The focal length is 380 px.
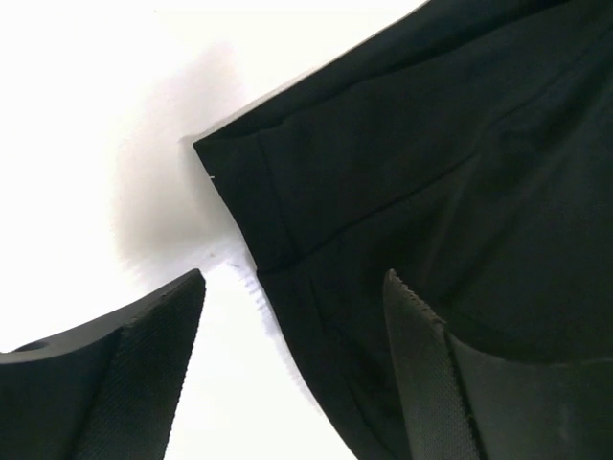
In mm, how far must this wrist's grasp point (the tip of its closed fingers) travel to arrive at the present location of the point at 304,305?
49

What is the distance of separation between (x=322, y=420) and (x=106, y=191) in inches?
6.88

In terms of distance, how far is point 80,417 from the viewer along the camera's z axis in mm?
65

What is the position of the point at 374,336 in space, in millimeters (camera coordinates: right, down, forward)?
(39, 59, 214)

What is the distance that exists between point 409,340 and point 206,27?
13.7cm

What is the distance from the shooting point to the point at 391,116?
0.599 feet

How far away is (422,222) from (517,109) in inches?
3.37

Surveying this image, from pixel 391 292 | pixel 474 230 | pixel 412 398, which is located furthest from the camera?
pixel 474 230

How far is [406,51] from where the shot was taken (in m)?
0.179

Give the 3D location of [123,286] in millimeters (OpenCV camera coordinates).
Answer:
(-80, 23, 162)

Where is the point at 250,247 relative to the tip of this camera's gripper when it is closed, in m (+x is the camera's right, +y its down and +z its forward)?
(-0.020, -0.010, 0.029)

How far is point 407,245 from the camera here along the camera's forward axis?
203mm

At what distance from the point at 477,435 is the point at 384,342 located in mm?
156

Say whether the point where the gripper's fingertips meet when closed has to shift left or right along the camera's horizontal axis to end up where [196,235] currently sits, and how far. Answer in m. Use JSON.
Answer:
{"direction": "left", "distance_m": 0.043}

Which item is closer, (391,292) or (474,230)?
(391,292)

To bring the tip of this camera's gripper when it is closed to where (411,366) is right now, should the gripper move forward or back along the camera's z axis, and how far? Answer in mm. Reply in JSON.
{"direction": "back", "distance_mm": 52}

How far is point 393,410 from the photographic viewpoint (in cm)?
23.4

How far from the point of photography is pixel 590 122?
231mm

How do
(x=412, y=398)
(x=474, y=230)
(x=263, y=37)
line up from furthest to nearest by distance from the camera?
1. (x=474, y=230)
2. (x=263, y=37)
3. (x=412, y=398)

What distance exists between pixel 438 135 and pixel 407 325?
126 millimetres

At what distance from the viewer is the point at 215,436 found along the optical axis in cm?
20.1

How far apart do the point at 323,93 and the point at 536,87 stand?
13.0 centimetres

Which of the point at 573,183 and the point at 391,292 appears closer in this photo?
the point at 391,292

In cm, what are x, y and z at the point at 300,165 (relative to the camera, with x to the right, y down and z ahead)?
(-0.3, -3.2, 17.5)

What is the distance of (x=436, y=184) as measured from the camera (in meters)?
0.199

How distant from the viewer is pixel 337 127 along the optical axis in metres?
0.177
